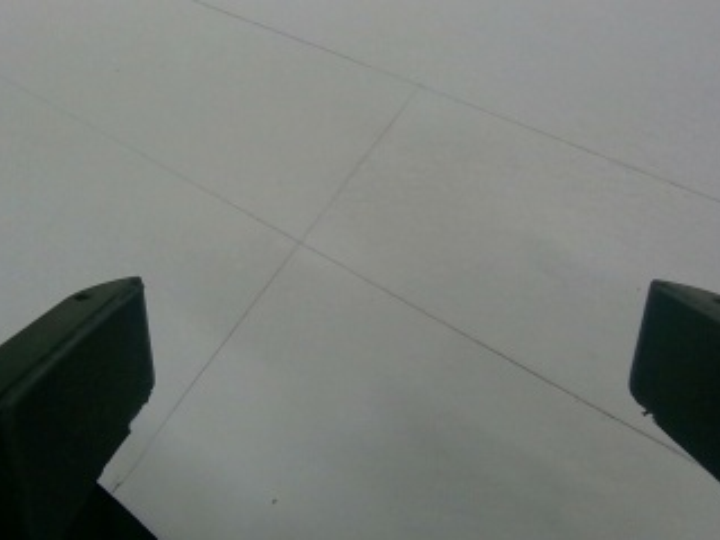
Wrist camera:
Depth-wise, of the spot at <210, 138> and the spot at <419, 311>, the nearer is the spot at <419, 311>.
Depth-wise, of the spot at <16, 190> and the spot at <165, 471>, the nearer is the spot at <165, 471>.
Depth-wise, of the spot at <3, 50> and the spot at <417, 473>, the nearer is the spot at <417, 473>.
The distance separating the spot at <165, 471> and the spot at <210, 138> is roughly 141 mm.
